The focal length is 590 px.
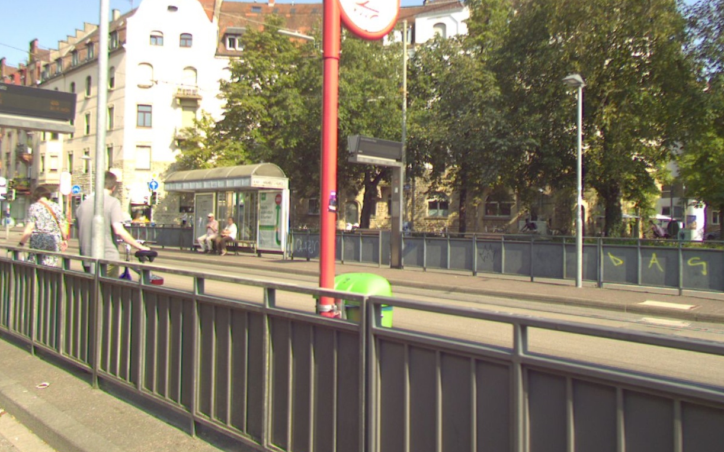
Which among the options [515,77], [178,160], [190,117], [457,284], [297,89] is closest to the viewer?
[457,284]

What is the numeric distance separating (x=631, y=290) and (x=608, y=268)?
573 millimetres

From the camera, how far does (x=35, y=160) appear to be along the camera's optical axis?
63.1 metres

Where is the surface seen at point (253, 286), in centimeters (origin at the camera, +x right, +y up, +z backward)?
(-228, -123, -1242)

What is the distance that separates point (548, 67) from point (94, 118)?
1916 centimetres

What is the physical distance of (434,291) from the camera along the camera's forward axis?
11777 millimetres

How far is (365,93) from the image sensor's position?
2987cm

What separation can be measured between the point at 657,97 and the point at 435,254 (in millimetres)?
9612

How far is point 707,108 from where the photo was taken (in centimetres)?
1722

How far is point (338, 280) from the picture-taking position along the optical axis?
13.8 m

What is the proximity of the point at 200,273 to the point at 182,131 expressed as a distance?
37.5 m

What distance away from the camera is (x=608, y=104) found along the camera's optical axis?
17159 millimetres

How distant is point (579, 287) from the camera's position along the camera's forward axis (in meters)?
11.6

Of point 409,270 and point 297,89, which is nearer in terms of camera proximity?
point 409,270

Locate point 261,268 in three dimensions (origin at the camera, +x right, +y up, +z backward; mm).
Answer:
(-2673, -1107, -15802)

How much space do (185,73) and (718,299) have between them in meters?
47.3

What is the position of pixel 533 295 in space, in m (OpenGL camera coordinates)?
(3.01, -1.19, -10.51)

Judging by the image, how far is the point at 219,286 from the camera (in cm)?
1243

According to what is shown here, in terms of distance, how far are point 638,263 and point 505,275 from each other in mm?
2769

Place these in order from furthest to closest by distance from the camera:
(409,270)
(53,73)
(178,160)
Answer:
(53,73)
(178,160)
(409,270)

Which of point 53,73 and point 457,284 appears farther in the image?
point 53,73

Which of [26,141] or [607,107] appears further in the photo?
[26,141]

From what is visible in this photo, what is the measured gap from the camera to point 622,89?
2106 centimetres
